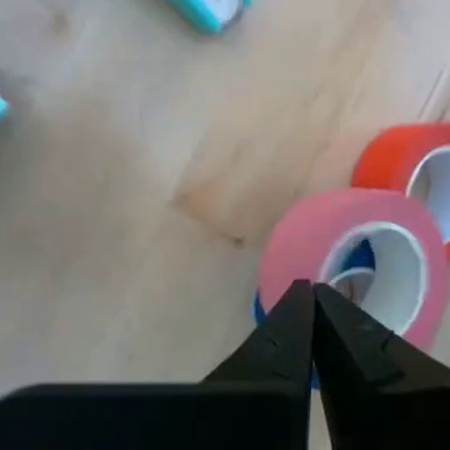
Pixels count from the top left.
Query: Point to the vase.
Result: no vase in this image
Query: Find the pink roll. Give the pixel, then the depth in cm.
Result: (x=365, y=268), 15 cm
Query: Give the pixel coordinates of a red roll.
Result: (x=430, y=181)
